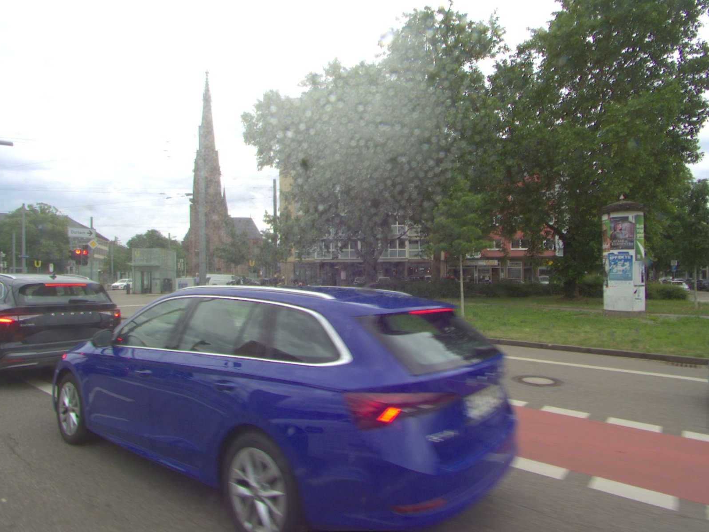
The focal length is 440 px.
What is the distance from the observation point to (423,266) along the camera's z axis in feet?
174

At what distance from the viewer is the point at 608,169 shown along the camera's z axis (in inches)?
839

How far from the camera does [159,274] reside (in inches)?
1662

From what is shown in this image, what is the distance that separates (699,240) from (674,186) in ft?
14.8

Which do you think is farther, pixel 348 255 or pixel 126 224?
pixel 348 255

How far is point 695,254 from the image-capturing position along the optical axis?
67.7 feet

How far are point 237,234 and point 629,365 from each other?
27.6 m

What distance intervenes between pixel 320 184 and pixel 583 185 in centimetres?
1863

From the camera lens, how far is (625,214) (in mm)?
16122

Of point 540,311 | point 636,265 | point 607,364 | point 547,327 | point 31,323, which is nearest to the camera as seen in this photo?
point 31,323

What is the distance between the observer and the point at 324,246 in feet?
172

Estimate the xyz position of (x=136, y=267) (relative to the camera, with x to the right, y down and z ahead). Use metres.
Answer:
(-21.21, 0.19, 42.35)

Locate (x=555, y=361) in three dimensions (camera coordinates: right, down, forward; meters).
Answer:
(3.93, 1.79, 8.44)

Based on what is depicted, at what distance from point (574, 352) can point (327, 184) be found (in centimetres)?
2147

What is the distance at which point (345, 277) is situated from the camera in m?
53.4

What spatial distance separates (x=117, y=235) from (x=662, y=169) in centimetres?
5388

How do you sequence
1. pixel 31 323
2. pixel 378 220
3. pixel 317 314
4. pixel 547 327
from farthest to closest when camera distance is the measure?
pixel 378 220, pixel 547 327, pixel 31 323, pixel 317 314

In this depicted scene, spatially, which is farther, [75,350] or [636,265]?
[636,265]

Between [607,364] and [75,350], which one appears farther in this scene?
[607,364]

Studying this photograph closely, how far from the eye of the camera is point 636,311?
15.9 m

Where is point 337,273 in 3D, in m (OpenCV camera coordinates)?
(-2.15, 0.88, 55.05)

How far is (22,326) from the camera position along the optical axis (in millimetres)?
5924

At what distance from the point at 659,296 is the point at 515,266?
895 inches
